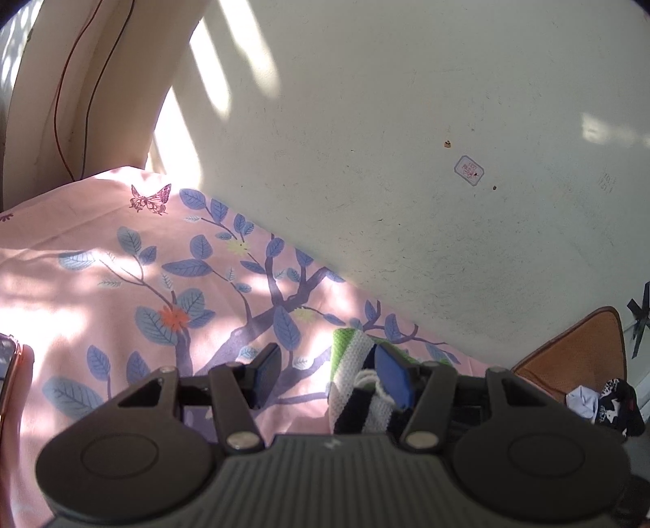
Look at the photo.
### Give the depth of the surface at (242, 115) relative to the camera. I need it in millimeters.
308

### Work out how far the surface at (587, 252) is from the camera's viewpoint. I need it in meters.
0.326

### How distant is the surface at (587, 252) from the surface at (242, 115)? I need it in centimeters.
50.1

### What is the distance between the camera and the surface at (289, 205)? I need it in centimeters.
35.6

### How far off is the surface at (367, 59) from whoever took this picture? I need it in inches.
10.4

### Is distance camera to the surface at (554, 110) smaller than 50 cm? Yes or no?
Yes.

